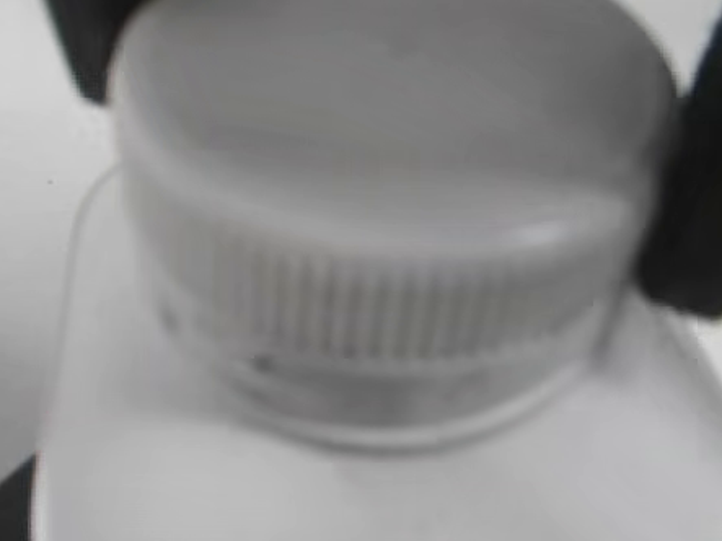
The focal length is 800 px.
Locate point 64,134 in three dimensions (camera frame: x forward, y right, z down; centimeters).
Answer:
(19.0, -7.2, -3.3)

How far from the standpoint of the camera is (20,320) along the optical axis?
0.157 meters

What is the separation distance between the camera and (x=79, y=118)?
0.194 metres

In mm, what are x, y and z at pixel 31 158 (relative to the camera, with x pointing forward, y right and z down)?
(183, -77, -26)

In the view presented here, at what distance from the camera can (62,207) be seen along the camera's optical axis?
176 mm

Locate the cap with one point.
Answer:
(382, 147)

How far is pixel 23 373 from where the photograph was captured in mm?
151

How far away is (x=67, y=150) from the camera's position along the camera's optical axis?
187 millimetres

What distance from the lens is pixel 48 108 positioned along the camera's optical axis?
0.194 meters

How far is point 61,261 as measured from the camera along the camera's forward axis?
16.7 cm

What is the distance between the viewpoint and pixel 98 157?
0.610ft

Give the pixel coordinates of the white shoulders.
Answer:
[382,522]
